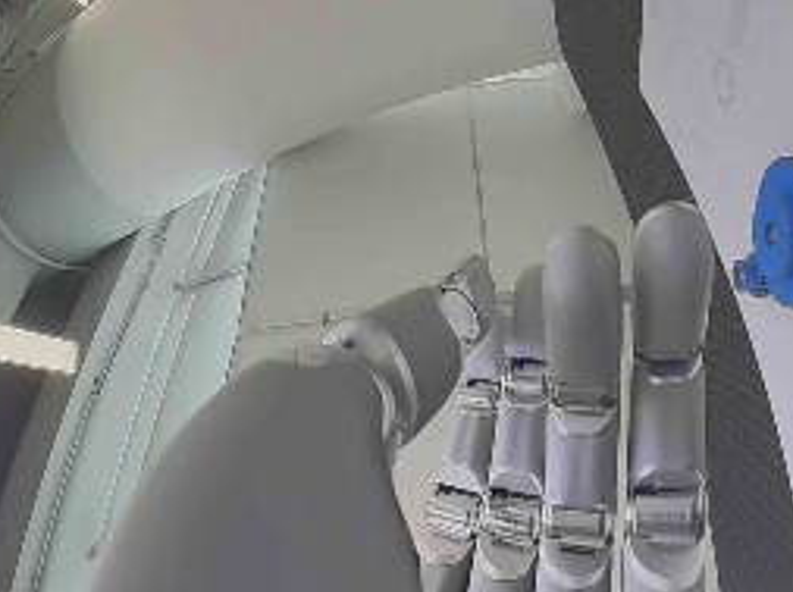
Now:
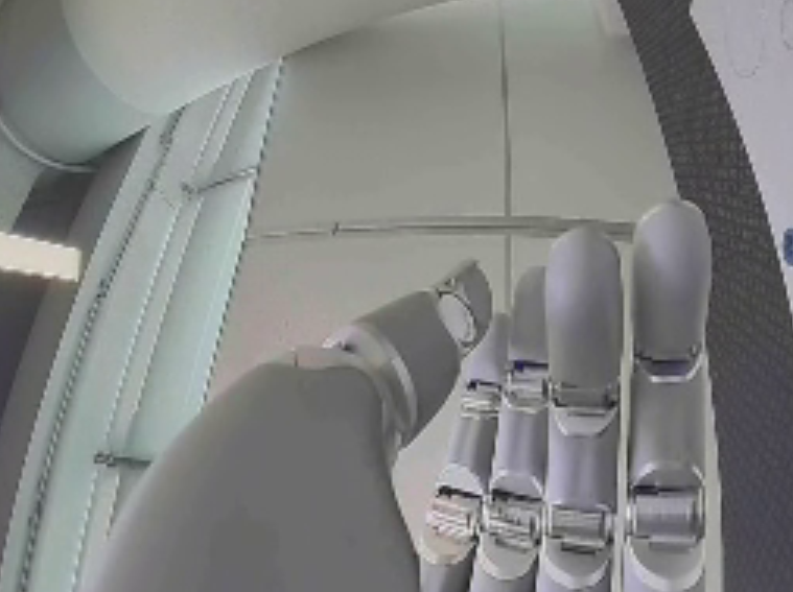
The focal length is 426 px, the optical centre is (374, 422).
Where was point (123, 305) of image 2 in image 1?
[118, 401]
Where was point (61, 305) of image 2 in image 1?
[57, 397]
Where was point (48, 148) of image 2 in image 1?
[44, 247]
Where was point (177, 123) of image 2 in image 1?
[168, 225]
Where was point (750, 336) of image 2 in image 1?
[715, 363]
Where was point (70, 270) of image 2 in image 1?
[67, 364]
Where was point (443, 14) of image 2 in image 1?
[417, 108]
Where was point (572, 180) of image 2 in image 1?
[546, 254]
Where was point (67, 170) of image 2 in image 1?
[62, 269]
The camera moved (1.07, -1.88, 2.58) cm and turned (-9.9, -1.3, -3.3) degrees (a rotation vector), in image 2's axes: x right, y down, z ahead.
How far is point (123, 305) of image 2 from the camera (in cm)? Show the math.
In image 1: (118, 401)
Lens distortion: too large to triangulate
Depth ~ 149.2 cm
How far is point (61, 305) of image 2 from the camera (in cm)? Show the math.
In image 1: (57, 397)
Lens distortion: too large to triangulate
Depth ~ 129.3 cm
